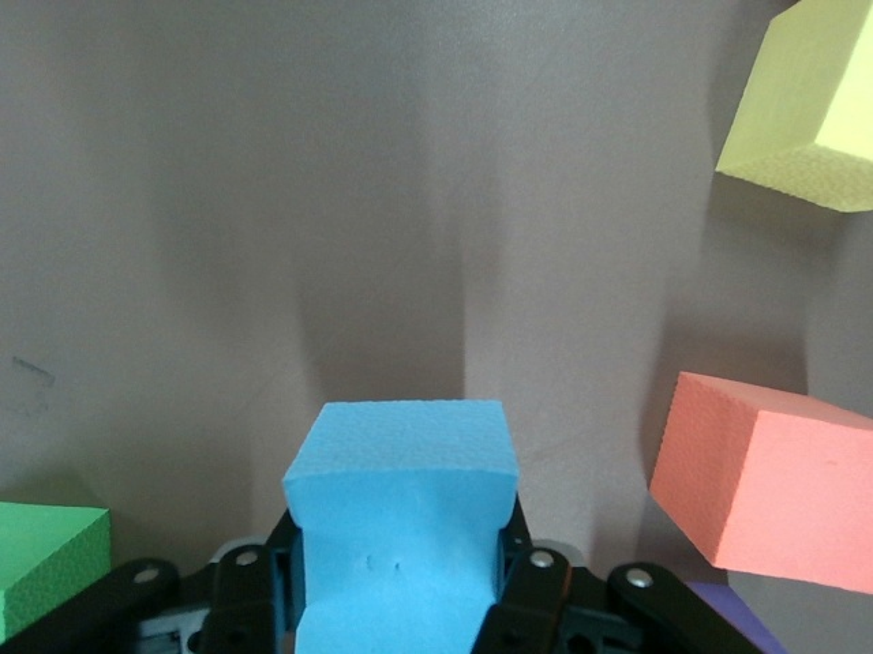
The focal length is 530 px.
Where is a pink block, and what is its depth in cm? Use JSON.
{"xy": [761, 477], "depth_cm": 18.1}
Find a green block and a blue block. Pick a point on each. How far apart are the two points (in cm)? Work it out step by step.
Green block: at (52, 545), depth: about 21.5 cm
Blue block: at (401, 487), depth: about 12.7 cm
Gap across the image: about 15.8 cm
Depth gap = 21.5 - 12.7 = 8.8 cm
Distance = sqrt(gap across the image^2 + depth gap^2) = sqrt(15.8^2 + 8.8^2) = 18.1 cm
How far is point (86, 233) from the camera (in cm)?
22.5
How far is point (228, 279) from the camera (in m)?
0.23
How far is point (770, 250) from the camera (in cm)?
22.9
